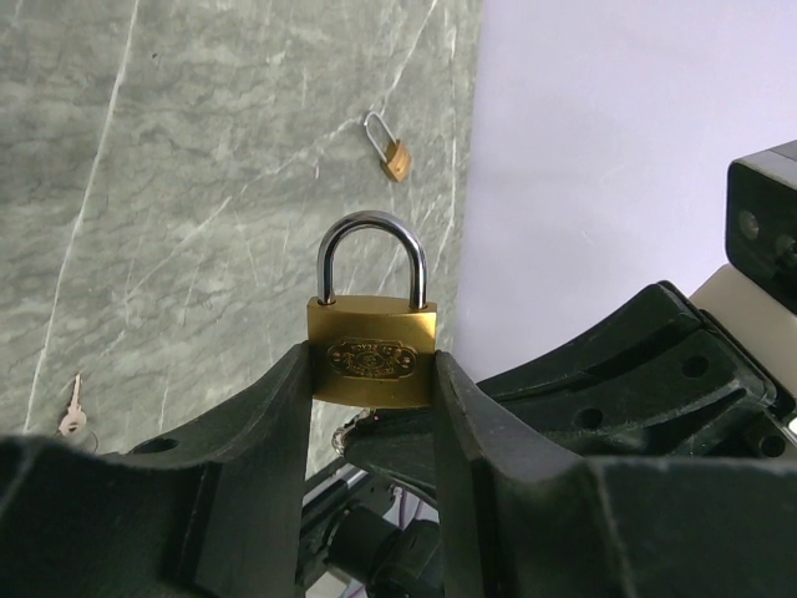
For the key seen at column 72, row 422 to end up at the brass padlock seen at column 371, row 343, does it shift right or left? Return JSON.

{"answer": "right"}

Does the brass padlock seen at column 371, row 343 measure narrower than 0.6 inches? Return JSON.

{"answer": false}

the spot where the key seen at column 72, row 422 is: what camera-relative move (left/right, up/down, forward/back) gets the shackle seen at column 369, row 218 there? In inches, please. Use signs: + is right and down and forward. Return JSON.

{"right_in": -6.8, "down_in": 3.5, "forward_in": 5.4}

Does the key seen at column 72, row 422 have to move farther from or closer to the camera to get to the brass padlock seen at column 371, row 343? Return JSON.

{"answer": "closer"}

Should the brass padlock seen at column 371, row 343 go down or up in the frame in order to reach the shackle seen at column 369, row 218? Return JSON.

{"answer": "up"}

